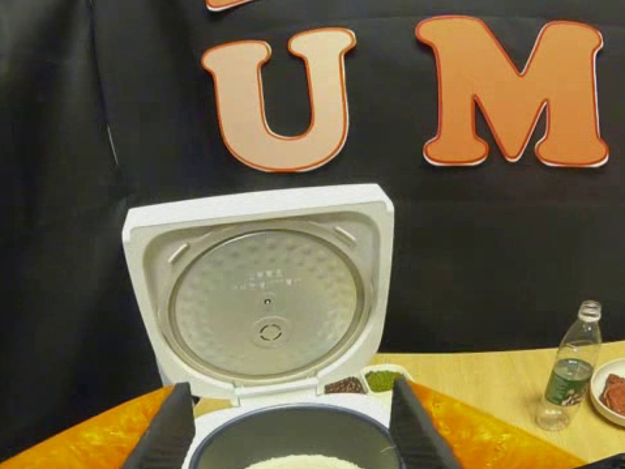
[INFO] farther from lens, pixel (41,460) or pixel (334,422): pixel (334,422)
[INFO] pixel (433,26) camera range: 62 cm
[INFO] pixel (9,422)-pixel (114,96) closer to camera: pixel (9,422)
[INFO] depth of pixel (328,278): 37 cm
